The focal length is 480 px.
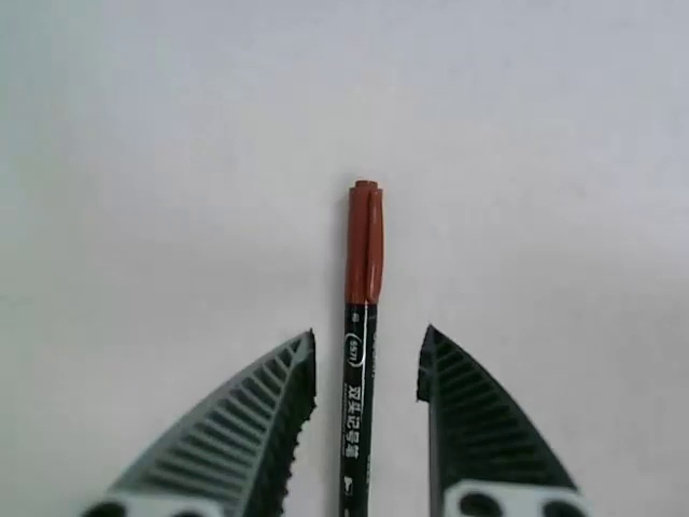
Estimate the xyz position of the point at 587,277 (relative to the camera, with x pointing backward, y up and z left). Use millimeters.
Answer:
(-186, -6, -92)

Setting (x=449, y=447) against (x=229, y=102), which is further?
(x=229, y=102)

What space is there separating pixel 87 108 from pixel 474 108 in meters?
0.15

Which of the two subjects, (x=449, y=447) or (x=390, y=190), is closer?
(x=449, y=447)

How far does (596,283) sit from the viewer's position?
185mm

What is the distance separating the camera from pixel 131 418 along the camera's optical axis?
200 mm

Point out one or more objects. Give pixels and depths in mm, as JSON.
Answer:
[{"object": "pen", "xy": [363, 280], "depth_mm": 179}]

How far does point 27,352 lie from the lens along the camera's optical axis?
0.666 feet

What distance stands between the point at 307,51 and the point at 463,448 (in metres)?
0.16

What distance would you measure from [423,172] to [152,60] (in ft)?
0.39

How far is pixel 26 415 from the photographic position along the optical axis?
0.20 metres

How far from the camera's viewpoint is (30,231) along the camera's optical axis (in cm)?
20.2

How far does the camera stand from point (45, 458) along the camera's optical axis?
0.668 ft

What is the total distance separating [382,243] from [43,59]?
0.16 m

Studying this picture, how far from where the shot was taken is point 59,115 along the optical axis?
7.87 inches

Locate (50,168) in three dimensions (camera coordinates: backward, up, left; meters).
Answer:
(-0.200, 0.038, 0.121)

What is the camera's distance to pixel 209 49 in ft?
0.64
